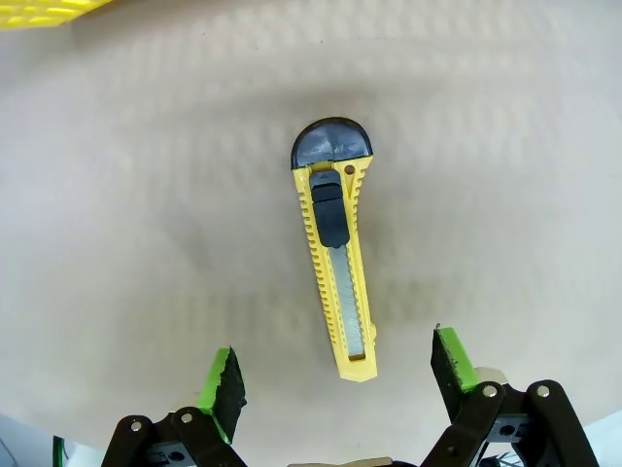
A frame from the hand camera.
> Estimate how far from the lens point (155, 50) is. (Unit: millimetres)
149 millimetres
> Which object, point (20, 270) or point (139, 86), has more distance to the camera?
Point (20, 270)
> For this image, determine the depth of point (501, 292). (Unit: millimetres)
180 millimetres
